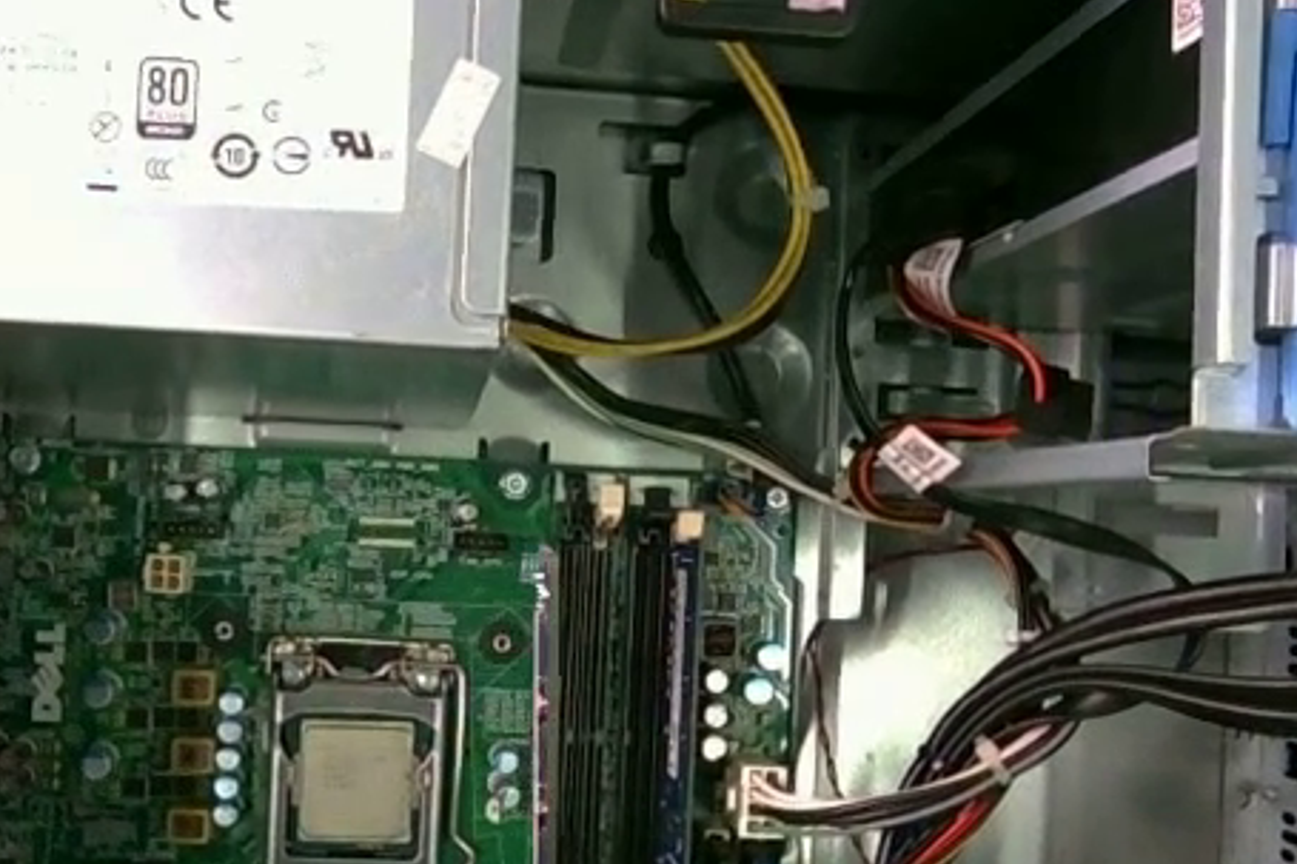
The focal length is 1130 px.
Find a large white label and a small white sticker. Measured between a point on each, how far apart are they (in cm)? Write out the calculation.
Large white label: pixel (149, 58), depth: about 16.5 cm
Small white sticker: pixel (471, 86), depth: about 16.8 cm
Gap in the image plane: about 4.8 cm
Depth gap = 16.8 - 16.5 = 0.3 cm
Total distance = sqrt(gap in the image plane^2 + depth gap^2) = sqrt(4.8^2 + 0.3^2) = 4.8 cm
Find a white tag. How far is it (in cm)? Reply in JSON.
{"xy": [916, 457], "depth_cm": 24.2}
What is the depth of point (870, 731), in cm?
33.0
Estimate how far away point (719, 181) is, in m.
0.325
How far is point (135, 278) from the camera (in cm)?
16.5
